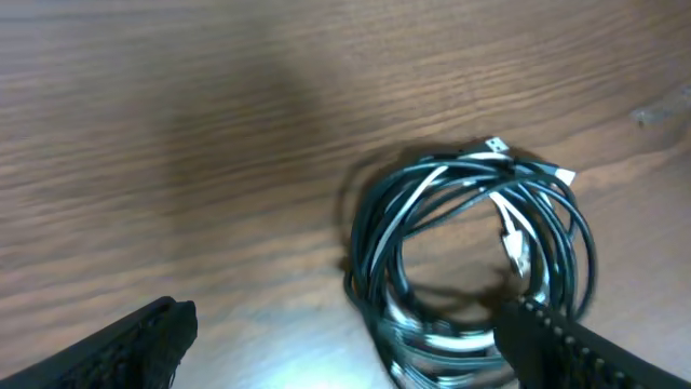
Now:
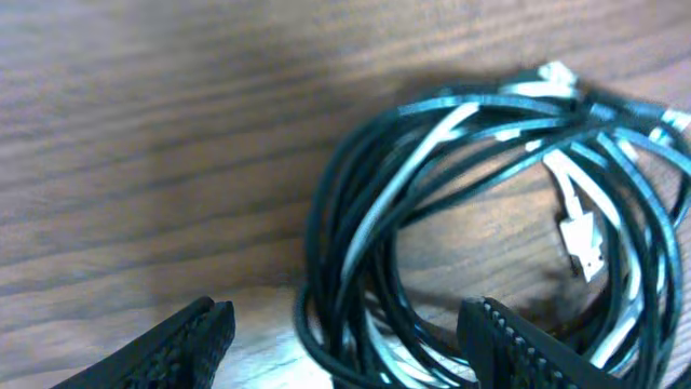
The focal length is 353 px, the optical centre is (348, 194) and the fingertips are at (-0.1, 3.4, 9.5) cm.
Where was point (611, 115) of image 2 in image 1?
[529, 171]
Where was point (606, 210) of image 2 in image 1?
[528, 229]
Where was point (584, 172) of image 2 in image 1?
[513, 205]
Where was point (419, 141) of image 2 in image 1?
[415, 187]
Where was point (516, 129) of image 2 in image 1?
[472, 179]
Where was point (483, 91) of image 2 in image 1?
[450, 158]
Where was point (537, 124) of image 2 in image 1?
[484, 176]
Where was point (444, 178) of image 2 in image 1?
[430, 209]
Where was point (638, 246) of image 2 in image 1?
[546, 253]
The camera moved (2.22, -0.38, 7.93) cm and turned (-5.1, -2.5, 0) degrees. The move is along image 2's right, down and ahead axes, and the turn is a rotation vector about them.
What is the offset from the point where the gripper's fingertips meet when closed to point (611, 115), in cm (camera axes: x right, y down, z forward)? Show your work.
Match in image 1: (529, 171)
Lens distortion: small
Corrected for the turn = (529, 171) rotated by (5.1, 2.5, 0) degrees = (551, 138)
Shift in x = 551 − 611 = -60 px
Pixels from centre = 551 − 348 = 203 px
Depth = (focal length × move right − pixels from centre × move ahead) / shift = (353 × 2.22 − 203 × 7.93) / (-60) = (783.66 − 1609.79) / (-60) = -826.13 / (-60) = 13.8 cm
Right of the camera ≈ 10.5 cm
Down from the camera ≈ -3.2 cm
Offset = (right, down, depth) − fingertips = (10.5, -3.2, 13.8) − (-0.1, 3.4, 9.5) = (10.6, -6.6, 4.3) cm
Would the fingertips close on that exact spot? no
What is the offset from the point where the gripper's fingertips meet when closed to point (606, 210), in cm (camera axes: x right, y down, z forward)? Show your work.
Match in image 1: (528, 229)
Lens distortion: small
Corrected for the turn = (528, 229) rotated by (5.1, 2.5, 0) degrees = (547, 198)
Shift in x = 547 − 606 = -59 px
Pixels from centre = 547 − 348 = 199 px
Depth = (focal length × move right − pixels from centre × move ahead) / shift = (353 × 2.22 − 199 × 7.93) / (-59) = (783.66 − 1578.07) / (-59) = -794.41 / (-59) = 13.5 cm
Right of the camera = (x − centre x) × depth / focal length = (606 − 348) × 13.5 / 353 = 9.9 cm
Down from the camera = (y − centre y) × depth / focal length = (210 − 194) × 13.5 / 353 = 0.6 cm
Offset = (right, down, depth) − fingertips = (9.9, 0.6, 13.5) − (-0.1, 3.4, 9.5) = (10.0, -2.8, 4.0) cm
Would the fingertips close on that exact spot? no
